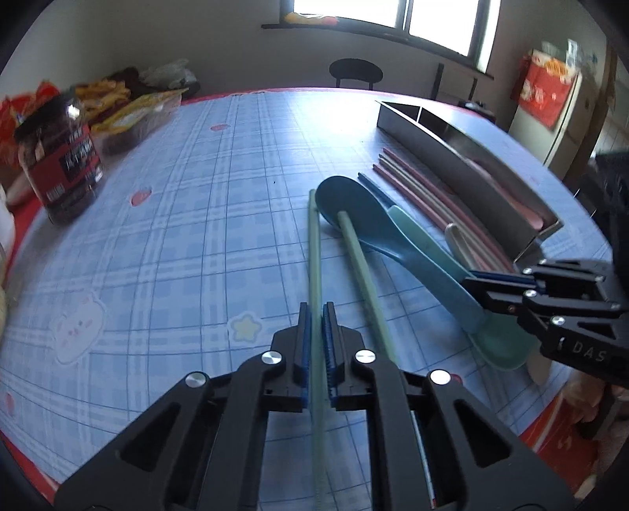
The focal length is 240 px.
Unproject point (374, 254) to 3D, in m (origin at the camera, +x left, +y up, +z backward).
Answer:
(-0.041, -0.002, -0.163)

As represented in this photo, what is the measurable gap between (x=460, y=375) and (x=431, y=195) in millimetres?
166

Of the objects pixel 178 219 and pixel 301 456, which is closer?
pixel 301 456

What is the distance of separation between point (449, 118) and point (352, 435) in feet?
1.939

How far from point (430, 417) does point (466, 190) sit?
223 mm

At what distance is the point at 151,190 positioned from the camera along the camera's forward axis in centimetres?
19.6

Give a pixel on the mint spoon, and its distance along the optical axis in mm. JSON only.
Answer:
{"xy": [499, 346], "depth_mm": 107}

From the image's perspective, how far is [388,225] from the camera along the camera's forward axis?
6.06 inches

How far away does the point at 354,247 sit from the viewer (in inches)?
6.02

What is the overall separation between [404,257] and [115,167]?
356 mm

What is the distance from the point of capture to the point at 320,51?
0.886 metres

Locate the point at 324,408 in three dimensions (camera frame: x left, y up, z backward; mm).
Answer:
(-5, -76, -100)

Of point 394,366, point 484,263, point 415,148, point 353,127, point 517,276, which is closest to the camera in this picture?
point 394,366

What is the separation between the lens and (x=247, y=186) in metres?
0.201

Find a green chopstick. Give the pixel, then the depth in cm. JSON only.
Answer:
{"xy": [313, 244], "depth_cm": 16.1}

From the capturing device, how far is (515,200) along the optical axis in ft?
0.688

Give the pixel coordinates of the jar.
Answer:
(59, 165)

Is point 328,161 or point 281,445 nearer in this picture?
point 281,445

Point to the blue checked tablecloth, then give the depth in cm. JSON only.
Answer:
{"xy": [196, 244], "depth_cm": 15.8}

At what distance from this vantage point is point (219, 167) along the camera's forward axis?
0.724 feet

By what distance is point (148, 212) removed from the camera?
17.6 centimetres
